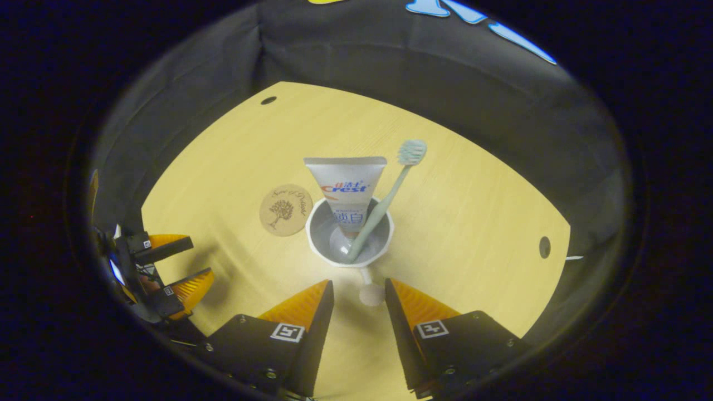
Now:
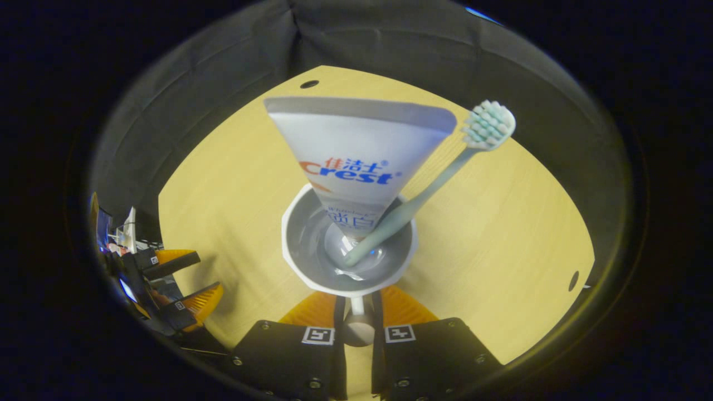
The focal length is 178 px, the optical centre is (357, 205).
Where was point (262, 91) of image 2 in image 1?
[230, 107]
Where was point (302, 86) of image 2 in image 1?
[262, 102]
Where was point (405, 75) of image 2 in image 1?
[349, 84]
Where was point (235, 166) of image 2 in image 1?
[211, 173]
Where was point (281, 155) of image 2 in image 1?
[248, 161]
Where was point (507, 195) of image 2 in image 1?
[434, 168]
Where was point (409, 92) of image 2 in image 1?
[349, 99]
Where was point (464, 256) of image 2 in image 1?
[396, 218]
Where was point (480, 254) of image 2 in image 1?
[412, 215]
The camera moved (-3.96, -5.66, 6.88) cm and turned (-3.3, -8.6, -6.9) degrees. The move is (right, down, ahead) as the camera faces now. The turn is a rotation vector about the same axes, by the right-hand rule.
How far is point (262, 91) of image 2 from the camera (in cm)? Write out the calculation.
Match in image 1: (230, 107)
Lens distortion: too large to triangulate
Depth by eye ≈ 63.1 cm
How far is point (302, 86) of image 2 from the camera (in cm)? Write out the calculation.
Match in image 1: (262, 102)
Lens distortion: too large to triangulate
Depth by eye ≈ 40.4 cm
